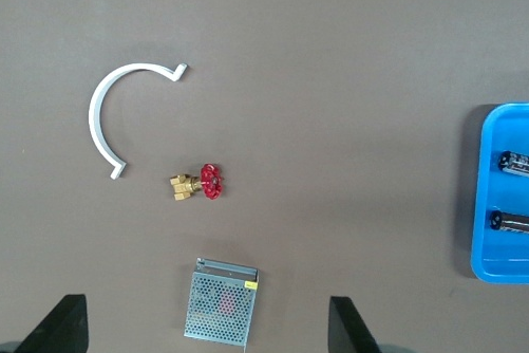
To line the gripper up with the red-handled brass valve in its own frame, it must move 0.1 centimetres up.
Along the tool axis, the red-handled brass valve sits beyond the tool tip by 42.0 centimetres.
